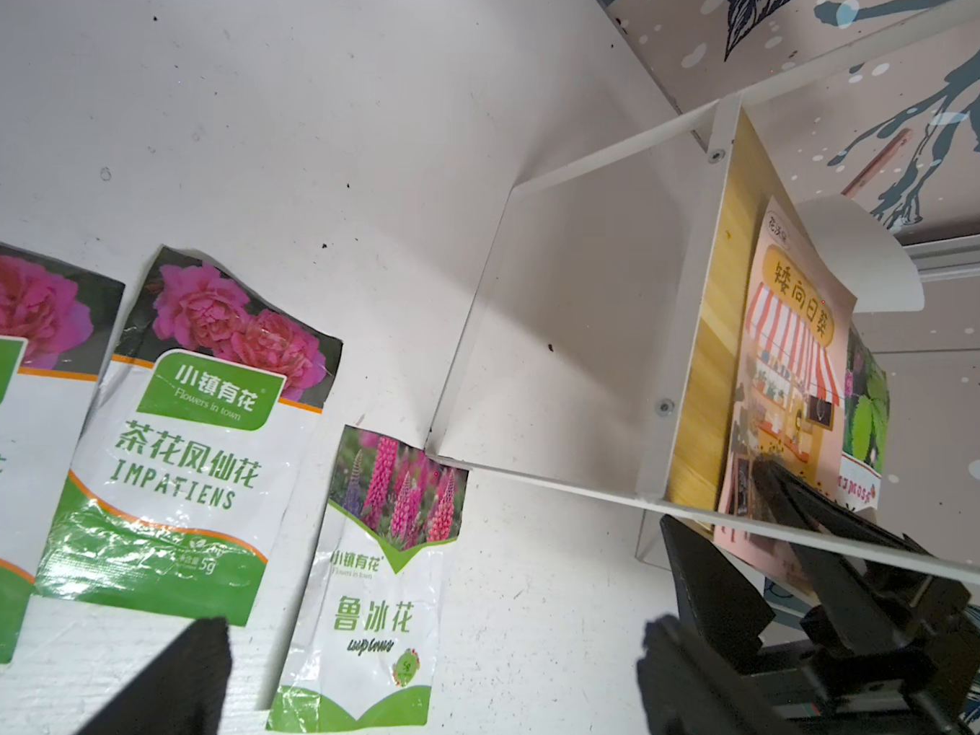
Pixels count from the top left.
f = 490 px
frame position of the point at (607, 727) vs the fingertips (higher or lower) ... lower
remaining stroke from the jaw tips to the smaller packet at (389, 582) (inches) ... 5.6
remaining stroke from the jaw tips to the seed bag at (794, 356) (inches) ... 7.1
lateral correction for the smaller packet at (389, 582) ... left
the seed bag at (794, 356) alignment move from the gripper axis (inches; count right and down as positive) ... (7.9, 1.3)
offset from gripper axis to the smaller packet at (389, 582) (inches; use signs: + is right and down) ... (-1.1, 6.2)
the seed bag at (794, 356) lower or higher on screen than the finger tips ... higher
